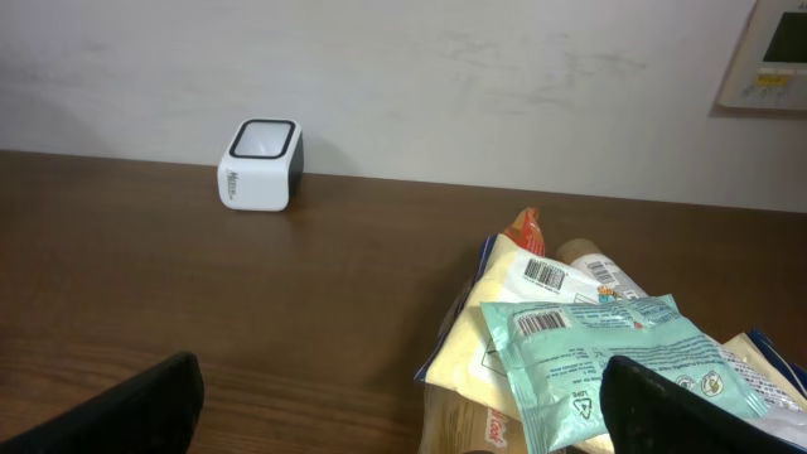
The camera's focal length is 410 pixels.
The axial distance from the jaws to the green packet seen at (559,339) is 3.9 inches.
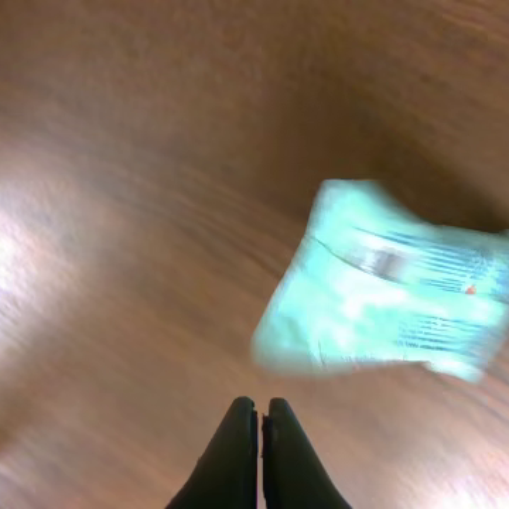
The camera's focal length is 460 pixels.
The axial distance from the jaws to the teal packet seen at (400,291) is 5.4 inches.
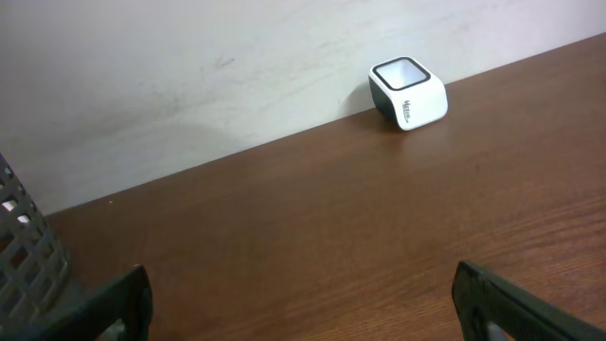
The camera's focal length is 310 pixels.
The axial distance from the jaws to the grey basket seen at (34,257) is 7.2 inches.
